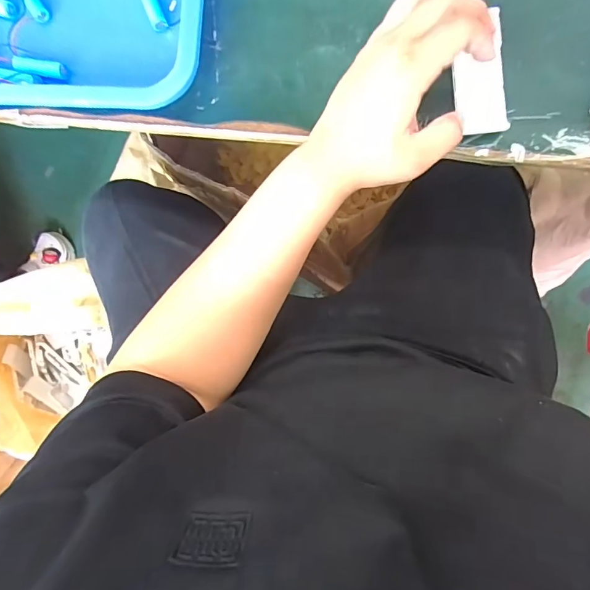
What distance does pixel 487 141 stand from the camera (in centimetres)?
35.7

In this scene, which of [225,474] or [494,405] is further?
[494,405]

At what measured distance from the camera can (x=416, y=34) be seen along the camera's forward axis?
11.62 inches

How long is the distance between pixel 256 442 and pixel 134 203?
37.9 cm

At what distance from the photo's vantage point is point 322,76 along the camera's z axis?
1.248 feet

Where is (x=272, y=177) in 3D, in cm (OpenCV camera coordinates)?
(-1.8, -9.6, 34.9)

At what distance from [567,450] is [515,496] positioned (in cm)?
4.7

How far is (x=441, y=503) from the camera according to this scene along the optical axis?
237 millimetres

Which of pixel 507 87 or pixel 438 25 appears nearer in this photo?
pixel 438 25

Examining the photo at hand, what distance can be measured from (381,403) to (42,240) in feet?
3.836

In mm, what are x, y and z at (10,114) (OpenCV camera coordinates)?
(-279, -174, 421)

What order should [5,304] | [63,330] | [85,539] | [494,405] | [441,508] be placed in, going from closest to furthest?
[85,539], [441,508], [494,405], [5,304], [63,330]

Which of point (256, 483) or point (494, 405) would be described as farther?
point (494, 405)

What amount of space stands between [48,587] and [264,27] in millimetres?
443

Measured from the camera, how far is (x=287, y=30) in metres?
0.395

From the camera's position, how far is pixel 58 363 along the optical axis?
2.502ft

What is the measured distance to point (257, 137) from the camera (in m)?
0.391

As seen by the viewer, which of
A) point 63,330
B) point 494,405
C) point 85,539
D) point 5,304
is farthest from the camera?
point 63,330

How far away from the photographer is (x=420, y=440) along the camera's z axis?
0.281m

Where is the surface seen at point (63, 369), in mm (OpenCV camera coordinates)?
(-437, 145, 768)

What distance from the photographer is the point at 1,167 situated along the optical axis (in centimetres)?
126.9

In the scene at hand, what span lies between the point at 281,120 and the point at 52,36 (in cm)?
24.0

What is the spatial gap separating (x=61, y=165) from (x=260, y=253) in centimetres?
115.0
